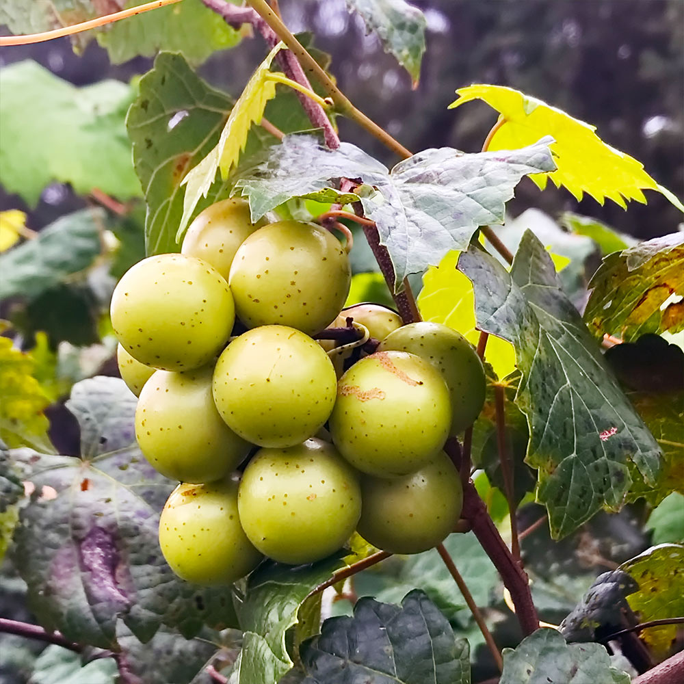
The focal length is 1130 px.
grip width for the small unripe grape at x=172, y=311 ... 24 mm.
required jaw opening for the thin twig at x=506, y=464 ... 3 mm.
width across the grape cluster ... 81 mm.
the green grape at x=275, y=386 real width ... 24 mm.
length of the grape leaf at x=403, y=193 ... 64 mm.
